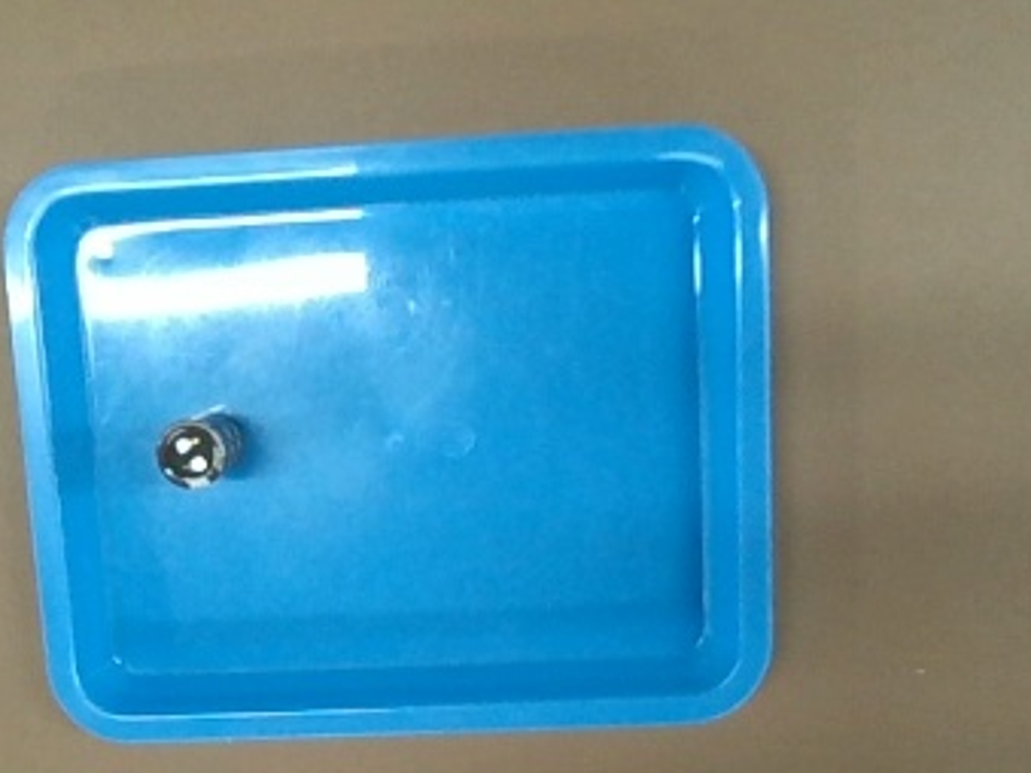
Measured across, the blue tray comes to 13.1 inches.
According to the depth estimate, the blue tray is 21.5 inches from the camera.
